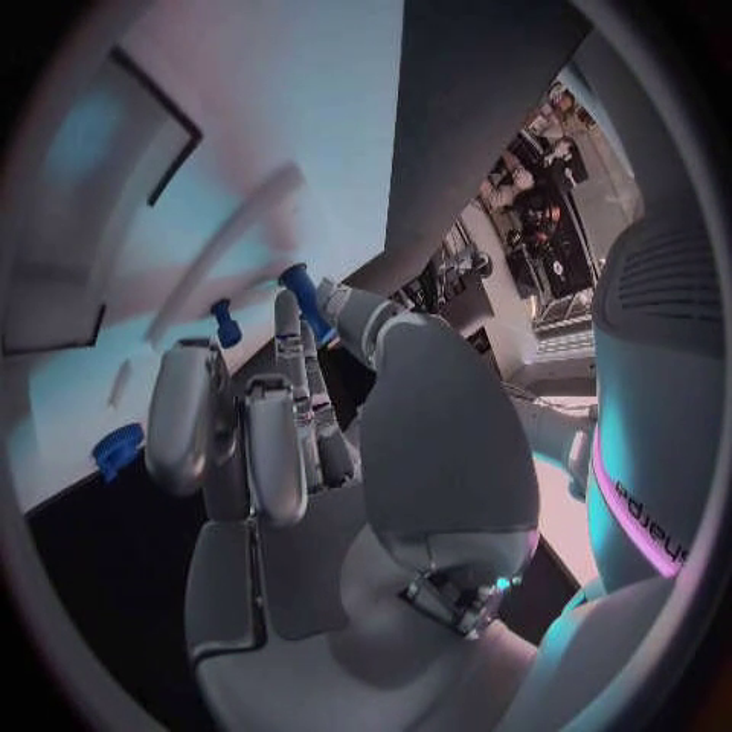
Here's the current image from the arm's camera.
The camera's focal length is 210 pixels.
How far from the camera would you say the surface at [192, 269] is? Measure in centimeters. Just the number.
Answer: 6.9
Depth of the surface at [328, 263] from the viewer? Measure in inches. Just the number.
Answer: 6.5
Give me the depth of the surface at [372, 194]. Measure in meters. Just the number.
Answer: 0.118
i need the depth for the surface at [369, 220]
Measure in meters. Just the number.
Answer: 0.147
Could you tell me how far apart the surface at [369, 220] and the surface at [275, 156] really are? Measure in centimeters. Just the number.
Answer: 10.2
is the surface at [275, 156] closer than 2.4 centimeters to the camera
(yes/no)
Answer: No
